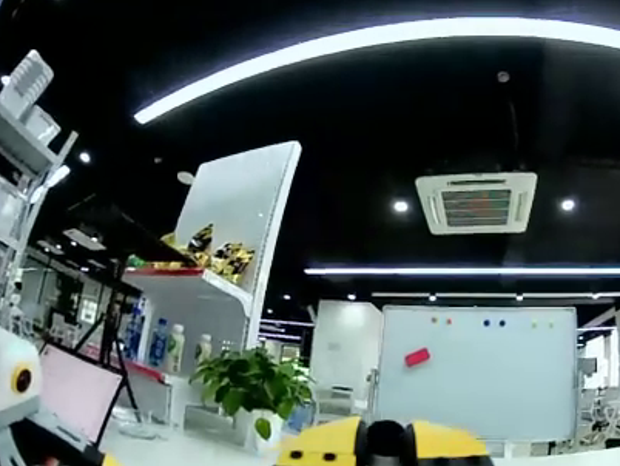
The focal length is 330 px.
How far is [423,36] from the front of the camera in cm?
140.0

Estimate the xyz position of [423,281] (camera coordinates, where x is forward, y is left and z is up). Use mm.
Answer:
(4963, -1813, -777)

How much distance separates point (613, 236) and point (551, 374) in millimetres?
3451

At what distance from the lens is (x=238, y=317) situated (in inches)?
50.14

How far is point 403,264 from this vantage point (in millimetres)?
4677

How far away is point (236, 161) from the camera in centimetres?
177.8

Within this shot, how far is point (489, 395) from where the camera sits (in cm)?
104.7

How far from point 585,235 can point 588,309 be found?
107.16 inches

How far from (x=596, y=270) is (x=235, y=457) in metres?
4.490

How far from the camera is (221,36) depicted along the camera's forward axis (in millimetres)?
2141

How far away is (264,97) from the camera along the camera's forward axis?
277.7 centimetres

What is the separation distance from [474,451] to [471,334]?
1339 mm

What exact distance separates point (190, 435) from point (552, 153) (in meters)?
3.257

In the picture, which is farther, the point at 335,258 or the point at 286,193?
the point at 335,258

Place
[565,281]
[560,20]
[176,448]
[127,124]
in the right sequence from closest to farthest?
[176,448] < [560,20] < [127,124] < [565,281]

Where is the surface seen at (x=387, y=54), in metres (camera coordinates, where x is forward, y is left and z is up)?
(2.142, -0.502, 1.356)

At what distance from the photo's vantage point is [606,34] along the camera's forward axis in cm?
89.4

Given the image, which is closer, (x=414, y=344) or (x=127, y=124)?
(x=414, y=344)

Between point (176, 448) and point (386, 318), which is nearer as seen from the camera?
point (176, 448)

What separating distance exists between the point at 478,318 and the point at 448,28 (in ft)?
4.729

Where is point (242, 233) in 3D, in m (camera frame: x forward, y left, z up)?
(1.479, 0.310, 0.001)

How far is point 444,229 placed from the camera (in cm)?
288.7

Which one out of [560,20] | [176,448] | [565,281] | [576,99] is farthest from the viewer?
[565,281]
